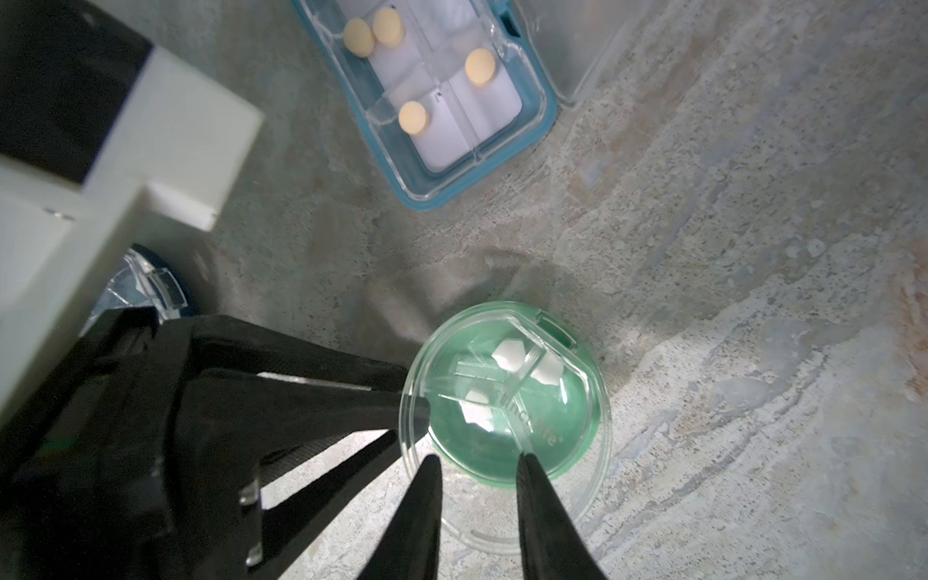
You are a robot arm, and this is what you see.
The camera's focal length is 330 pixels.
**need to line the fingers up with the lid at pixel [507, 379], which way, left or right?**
right

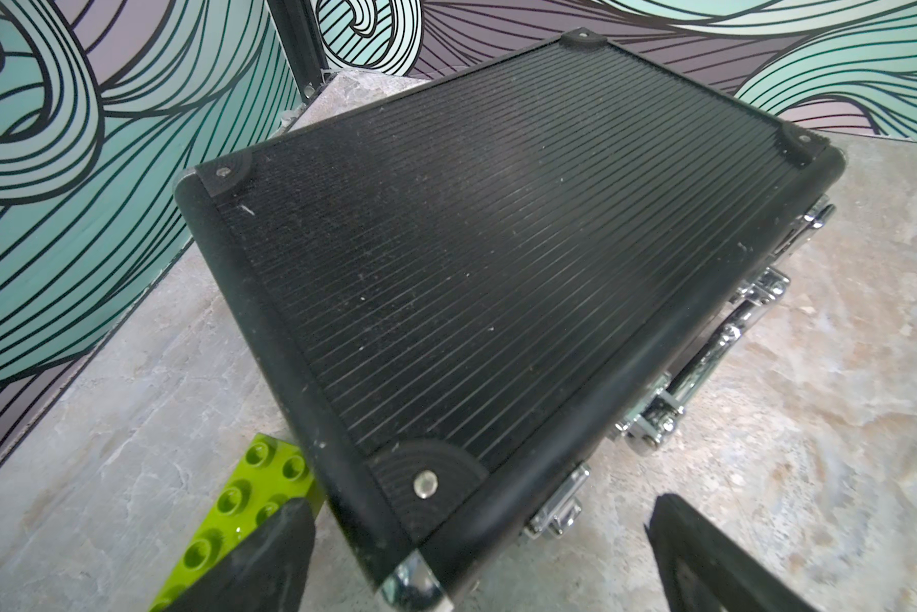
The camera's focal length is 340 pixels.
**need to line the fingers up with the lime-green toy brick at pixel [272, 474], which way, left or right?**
left

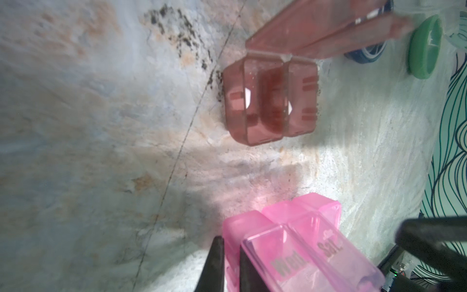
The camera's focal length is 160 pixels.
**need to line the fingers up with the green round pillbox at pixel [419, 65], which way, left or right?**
right

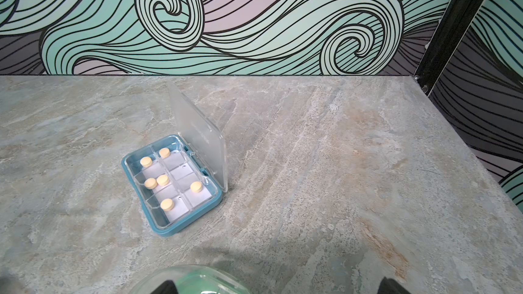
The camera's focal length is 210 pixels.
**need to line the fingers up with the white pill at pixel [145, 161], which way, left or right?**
left

